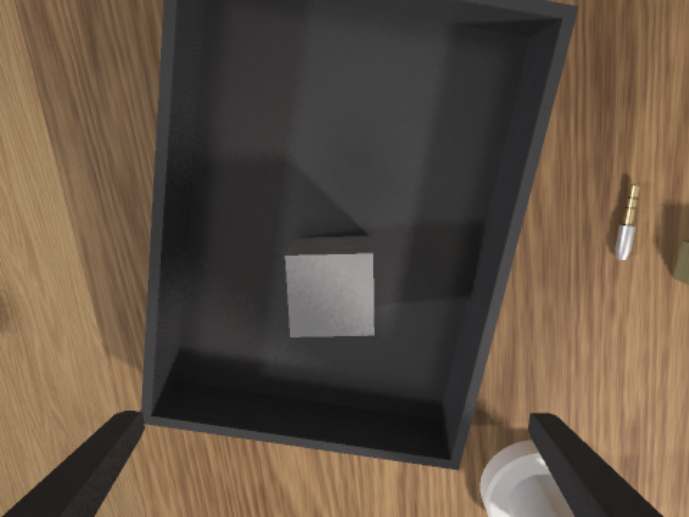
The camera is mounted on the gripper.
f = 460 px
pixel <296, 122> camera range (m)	0.327
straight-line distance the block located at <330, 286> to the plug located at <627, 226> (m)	0.224
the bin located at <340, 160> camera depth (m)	0.333
